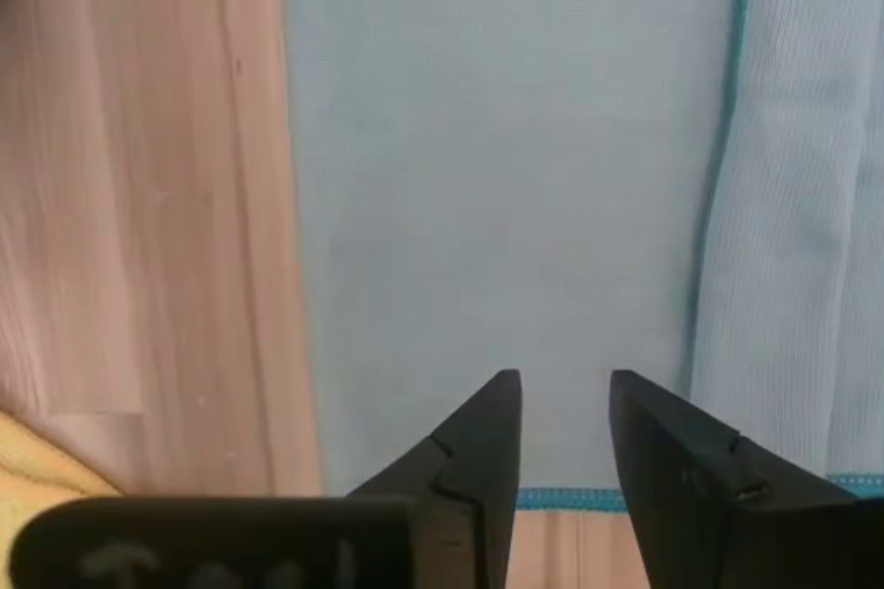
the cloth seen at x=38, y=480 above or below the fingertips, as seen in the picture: below
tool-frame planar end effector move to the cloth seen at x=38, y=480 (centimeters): 14.4 to the left, then 4.4 down
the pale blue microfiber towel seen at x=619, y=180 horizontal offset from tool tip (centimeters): 1.6 to the right
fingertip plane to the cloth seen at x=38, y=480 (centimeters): 2.4
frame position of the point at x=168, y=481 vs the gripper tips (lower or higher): lower
